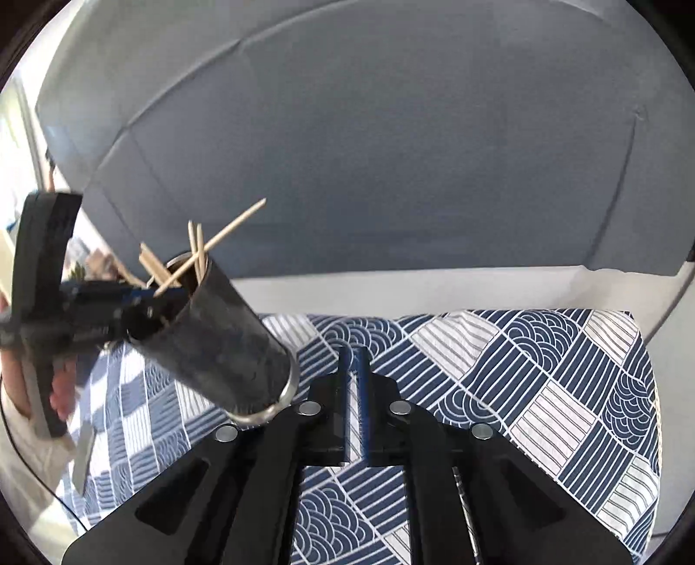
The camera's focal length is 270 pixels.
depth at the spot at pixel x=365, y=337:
11.6 inches
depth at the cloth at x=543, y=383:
7.8 inches
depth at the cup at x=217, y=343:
7.3 inches
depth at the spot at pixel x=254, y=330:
9.0 inches
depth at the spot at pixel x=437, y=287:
12.6 inches
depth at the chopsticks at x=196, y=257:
7.5 inches
